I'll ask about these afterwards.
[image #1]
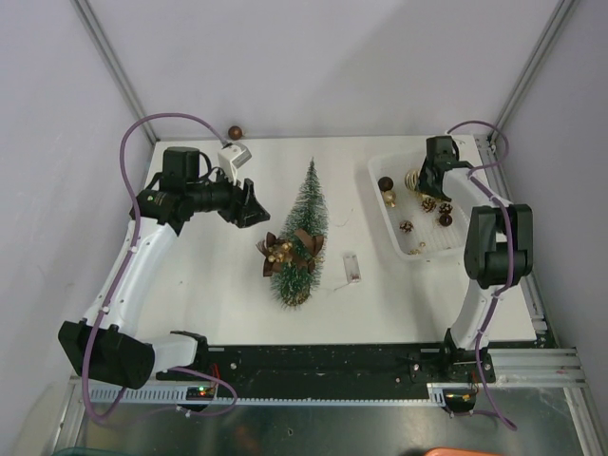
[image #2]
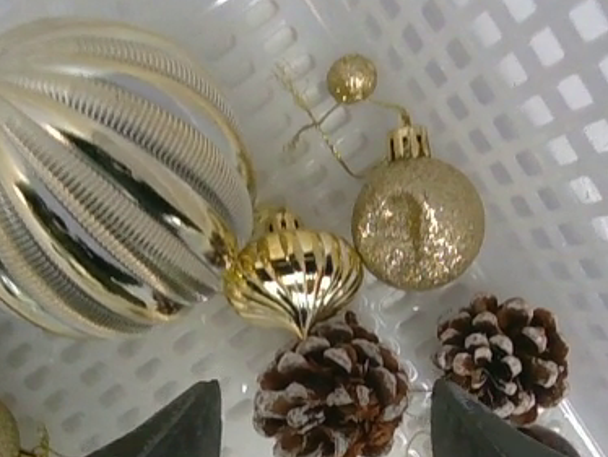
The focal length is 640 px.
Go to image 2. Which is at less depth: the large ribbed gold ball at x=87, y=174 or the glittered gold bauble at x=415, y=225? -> large ribbed gold ball
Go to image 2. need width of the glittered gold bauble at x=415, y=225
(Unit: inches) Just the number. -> 1.5
